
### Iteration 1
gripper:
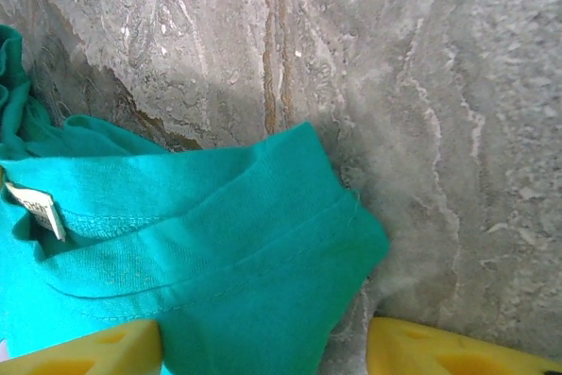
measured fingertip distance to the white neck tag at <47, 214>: 7.9 centimeters

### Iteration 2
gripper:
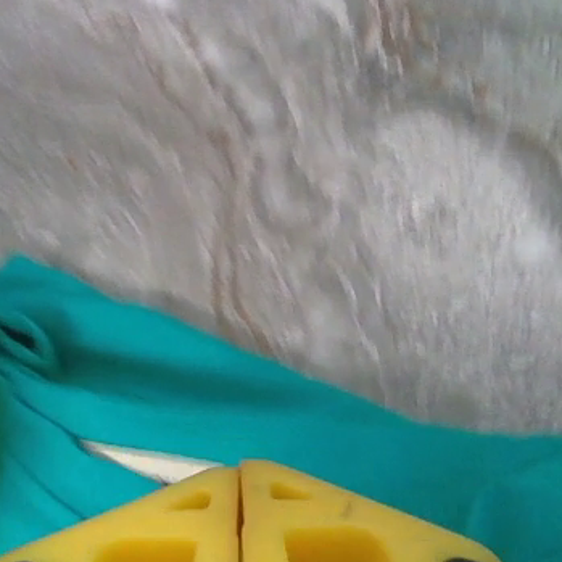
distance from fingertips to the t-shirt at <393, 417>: 8.4 centimeters
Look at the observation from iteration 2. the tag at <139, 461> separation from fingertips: 7.6 centimeters
